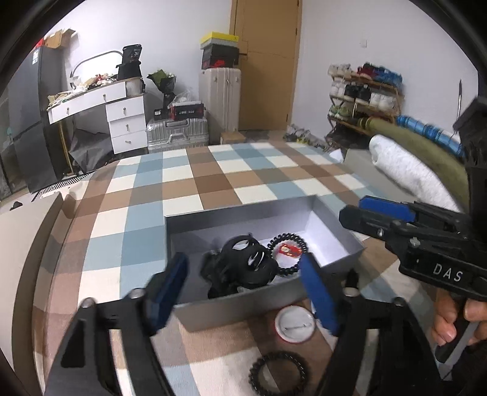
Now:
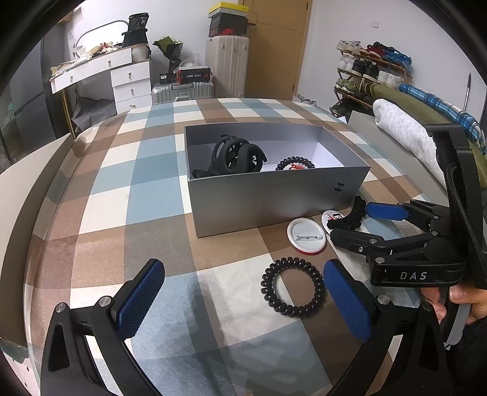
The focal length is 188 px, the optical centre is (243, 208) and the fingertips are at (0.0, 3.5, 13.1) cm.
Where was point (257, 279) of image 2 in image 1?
[244, 373]
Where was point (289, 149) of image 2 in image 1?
[280, 223]
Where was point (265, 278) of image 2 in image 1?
[252, 372]
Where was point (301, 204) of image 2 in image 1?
[291, 296]
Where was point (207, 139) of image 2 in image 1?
[192, 226]
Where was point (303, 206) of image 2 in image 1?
[293, 296]
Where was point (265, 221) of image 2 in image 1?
[253, 315]
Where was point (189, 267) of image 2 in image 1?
[182, 361]
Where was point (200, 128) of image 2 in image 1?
[182, 218]
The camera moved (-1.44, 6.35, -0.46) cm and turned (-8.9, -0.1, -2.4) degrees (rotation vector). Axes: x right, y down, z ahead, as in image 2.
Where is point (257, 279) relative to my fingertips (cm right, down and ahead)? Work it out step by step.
Match in image 1: (244, 373)
Lens distortion: too large to triangulate
Depth ≈ 14.0 cm
Right of the camera ≈ 1.0 cm
Down from the camera ≈ 5.6 cm
Offset = (right, down, depth) - fingertips = (1.0, 5.6, 14.0) - (0.0, 3.5, 13.1) = (1.0, 2.1, 0.9) cm
Between the fingers? no
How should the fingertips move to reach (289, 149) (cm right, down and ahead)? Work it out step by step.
Match in image 1: (280, 223)
Lens distortion: too large to triangulate
Depth ≈ 23.5 cm
Right of the camera ≈ 6.0 cm
Down from the camera ≈ -7.8 cm
Offset = (right, down, depth) - fingertips = (6.0, -7.8, 23.5) - (0.0, 3.5, 13.1) = (6.0, -11.3, 10.4) cm
Between the fingers? no
